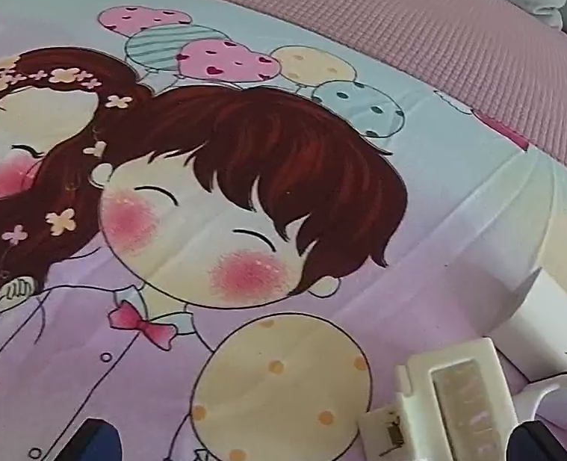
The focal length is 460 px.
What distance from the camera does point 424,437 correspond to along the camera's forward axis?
0.131 metres

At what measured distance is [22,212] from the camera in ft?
0.578

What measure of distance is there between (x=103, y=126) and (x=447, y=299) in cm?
18.2

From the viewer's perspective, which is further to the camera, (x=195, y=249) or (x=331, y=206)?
(x=331, y=206)

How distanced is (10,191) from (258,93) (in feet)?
0.471

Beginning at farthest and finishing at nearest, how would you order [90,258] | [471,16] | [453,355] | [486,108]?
[471,16] → [486,108] → [90,258] → [453,355]

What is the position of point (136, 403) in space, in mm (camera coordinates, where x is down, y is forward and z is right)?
(57, 141, -50)

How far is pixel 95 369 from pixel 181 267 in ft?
0.172

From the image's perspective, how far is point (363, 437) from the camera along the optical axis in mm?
147

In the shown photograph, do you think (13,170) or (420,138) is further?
(420,138)

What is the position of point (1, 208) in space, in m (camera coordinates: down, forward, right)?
(-0.013, 0.175, -0.123)

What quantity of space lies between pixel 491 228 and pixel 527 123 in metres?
0.188

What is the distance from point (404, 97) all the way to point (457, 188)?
0.291 ft

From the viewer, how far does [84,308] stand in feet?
0.521

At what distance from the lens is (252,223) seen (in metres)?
0.195

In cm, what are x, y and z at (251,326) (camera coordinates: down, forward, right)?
(3.6, 16.9, -1.2)

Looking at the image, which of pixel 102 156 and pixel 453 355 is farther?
pixel 102 156

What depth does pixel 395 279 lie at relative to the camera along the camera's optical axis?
0.192 m

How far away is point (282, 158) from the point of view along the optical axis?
22.3 cm

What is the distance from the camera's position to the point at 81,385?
0.140 meters

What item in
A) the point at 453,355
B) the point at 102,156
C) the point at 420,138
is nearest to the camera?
the point at 453,355

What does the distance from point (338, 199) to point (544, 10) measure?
2.142ft

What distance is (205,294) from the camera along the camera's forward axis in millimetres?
173
